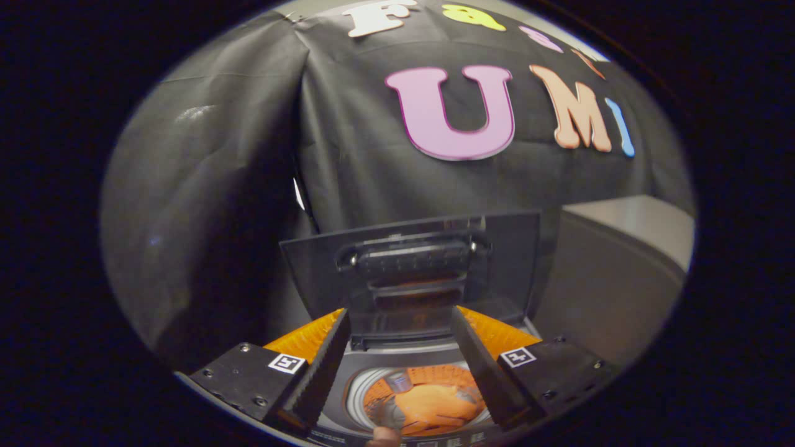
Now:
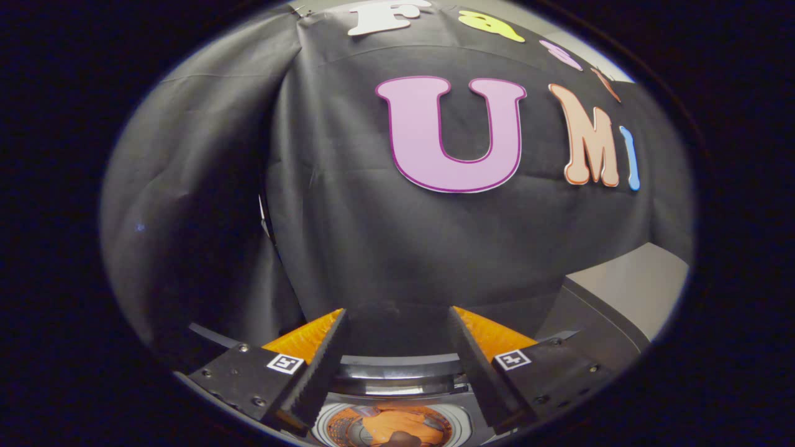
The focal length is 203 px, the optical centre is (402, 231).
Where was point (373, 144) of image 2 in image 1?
[389, 126]
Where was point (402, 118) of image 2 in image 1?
[411, 103]
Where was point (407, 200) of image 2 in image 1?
[423, 163]
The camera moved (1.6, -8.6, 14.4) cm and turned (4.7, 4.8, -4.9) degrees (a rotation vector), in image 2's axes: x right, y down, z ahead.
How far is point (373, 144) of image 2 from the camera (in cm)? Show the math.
In image 1: (389, 126)
Lens distortion: too large to triangulate
Estimated depth: about 31.5 cm
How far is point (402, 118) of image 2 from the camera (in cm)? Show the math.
In image 1: (411, 103)
Lens distortion: too large to triangulate
Estimated depth: about 29.3 cm
